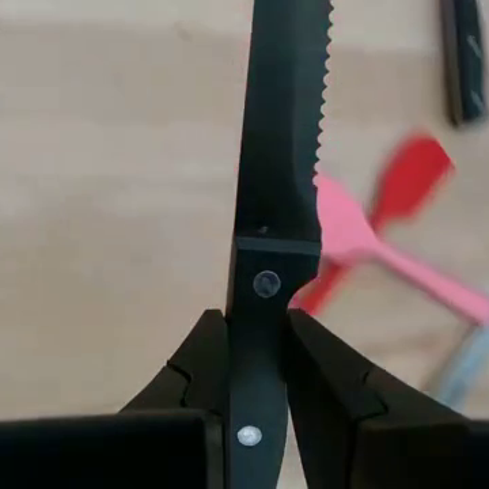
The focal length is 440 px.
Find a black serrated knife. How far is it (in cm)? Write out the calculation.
Position in the image: (276, 230)
Edges: (233, 240), (320, 248)
Size in the image = √((320 − 233)² + (248 − 240)²) = 87 px
Real size ≈ 2.0 cm
Distance from the camera = focal length × real size / size in the image = 440 × 2.0 / 87 = 10.1 cm
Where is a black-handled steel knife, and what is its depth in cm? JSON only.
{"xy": [463, 52], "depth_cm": 28.3}
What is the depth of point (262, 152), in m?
0.100
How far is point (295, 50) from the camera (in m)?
0.098
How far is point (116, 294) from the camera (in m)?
0.222
